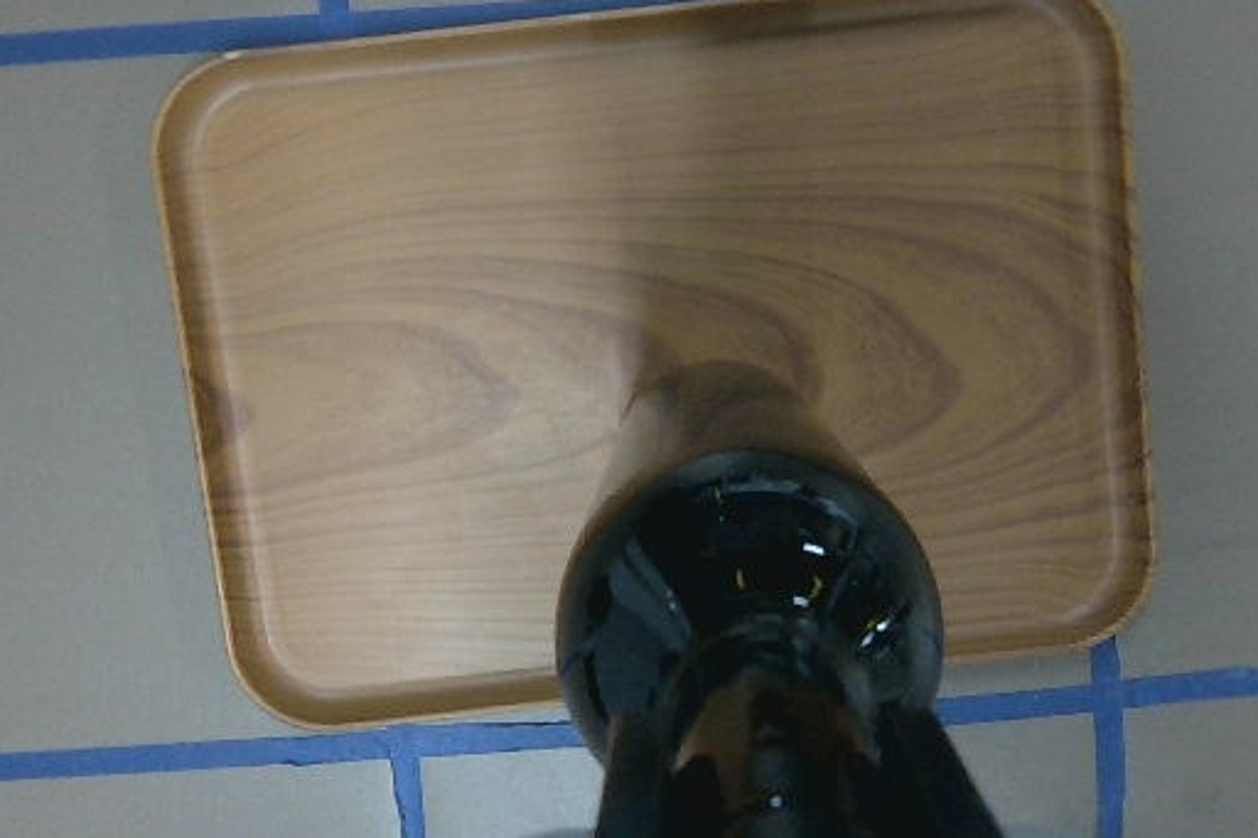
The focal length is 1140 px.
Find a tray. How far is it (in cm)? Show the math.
Pixel: (443, 239)
Endpoints: (193, 398), (1134, 298)
Apparent size = sqrt((1134 - 193)^2 + (398 - 298)^2) = 946 px
True size: about 31.4 cm
Distance = focal length * true size / apparent size = 1140 * 31.4 / 946 = 37.8 cm
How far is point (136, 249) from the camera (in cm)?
37.5
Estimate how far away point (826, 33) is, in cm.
36.7
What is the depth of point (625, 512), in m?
0.216
